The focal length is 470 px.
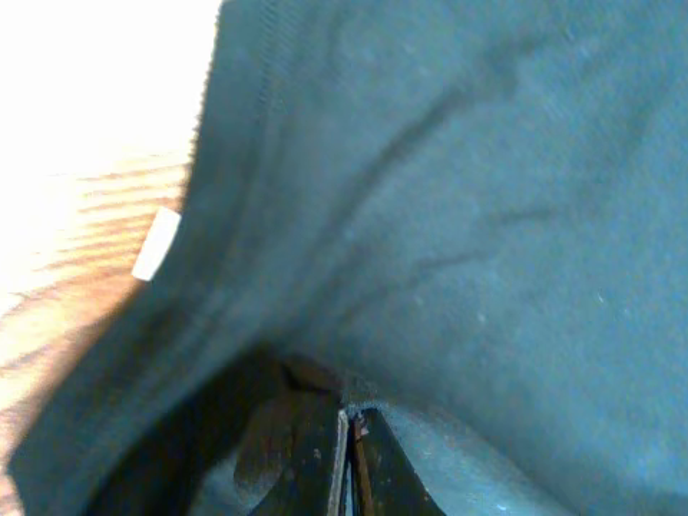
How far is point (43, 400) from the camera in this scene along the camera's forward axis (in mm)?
162

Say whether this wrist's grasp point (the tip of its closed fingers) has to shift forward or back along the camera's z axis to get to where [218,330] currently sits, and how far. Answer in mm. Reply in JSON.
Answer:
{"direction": "forward", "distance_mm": 77}

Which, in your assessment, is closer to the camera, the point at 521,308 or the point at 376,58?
the point at 376,58

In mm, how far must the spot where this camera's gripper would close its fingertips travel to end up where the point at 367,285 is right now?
90

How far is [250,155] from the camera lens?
168mm

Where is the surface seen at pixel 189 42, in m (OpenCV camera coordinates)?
(-0.053, -0.074, 0.161)

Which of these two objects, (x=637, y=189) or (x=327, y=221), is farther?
(x=637, y=189)

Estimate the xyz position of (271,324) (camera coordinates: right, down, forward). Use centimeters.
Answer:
(-2.7, 2.5, 17.6)

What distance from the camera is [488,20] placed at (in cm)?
18.0

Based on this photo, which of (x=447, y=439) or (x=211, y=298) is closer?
(x=211, y=298)

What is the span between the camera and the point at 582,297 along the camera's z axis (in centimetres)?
20.0

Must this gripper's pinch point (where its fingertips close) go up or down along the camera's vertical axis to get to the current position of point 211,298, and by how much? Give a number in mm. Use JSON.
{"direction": "up", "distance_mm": 19}

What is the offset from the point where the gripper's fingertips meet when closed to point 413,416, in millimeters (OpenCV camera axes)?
(28, 32, 97)

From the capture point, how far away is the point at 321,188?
174 mm

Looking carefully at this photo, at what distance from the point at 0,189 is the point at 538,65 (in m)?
0.202

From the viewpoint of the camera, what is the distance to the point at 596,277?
201 millimetres

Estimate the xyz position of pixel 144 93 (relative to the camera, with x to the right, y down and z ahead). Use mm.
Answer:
(-68, -56, 159)

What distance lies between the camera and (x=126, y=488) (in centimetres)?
17.3

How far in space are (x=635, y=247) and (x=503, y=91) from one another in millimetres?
93

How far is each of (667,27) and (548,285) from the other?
123 mm

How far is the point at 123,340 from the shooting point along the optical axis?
0.165 m

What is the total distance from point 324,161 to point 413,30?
0.198 ft

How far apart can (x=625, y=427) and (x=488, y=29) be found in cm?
18.6

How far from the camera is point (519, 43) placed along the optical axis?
0.184 m

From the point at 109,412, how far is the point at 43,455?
0.026 metres
